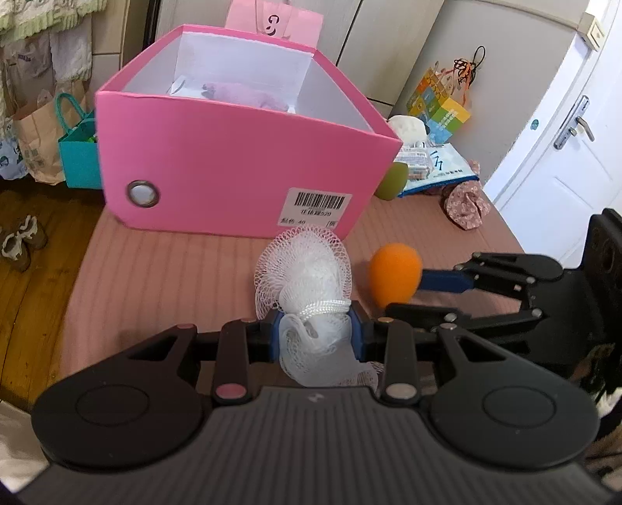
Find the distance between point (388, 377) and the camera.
Approx. 6.6 centimetres.
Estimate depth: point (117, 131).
Approx. 13.3 centimetres.
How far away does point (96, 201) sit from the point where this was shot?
Approx. 94.9 centimetres.
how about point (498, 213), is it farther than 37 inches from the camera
No.
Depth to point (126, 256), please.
Approx. 17.9 centimetres.
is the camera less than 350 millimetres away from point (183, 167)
Yes.
